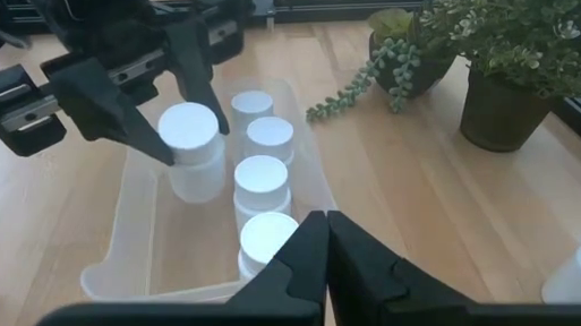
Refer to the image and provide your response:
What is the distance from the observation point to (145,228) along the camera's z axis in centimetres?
30.0

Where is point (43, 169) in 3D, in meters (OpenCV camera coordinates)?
(-0.237, 0.006, 0.351)

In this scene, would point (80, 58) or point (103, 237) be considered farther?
point (103, 237)

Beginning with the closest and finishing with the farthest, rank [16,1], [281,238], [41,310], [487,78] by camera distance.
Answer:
[281,238], [41,310], [487,78], [16,1]

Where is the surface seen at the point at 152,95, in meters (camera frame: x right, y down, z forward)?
(-0.104, -0.050, 0.277)

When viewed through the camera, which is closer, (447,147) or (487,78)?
(487,78)

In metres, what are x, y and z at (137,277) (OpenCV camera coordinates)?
(-0.112, 0.084, 0.266)

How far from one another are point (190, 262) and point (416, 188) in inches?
8.16

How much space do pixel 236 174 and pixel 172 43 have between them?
0.319ft

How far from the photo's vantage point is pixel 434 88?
46.5cm

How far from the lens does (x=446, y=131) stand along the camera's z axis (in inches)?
15.76

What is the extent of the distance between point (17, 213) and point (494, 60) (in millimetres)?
401

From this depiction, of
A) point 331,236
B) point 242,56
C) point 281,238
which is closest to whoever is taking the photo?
point 331,236

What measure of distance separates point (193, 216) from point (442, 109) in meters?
0.310

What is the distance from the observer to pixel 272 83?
47.2cm

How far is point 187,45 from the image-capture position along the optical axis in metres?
0.246

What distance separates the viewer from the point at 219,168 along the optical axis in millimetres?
235

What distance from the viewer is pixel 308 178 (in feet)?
1.135

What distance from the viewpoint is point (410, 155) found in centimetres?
37.1

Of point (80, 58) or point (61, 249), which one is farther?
point (61, 249)

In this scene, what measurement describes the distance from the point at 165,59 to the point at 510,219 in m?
0.306

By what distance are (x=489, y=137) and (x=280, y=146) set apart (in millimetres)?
233

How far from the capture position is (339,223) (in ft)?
0.311
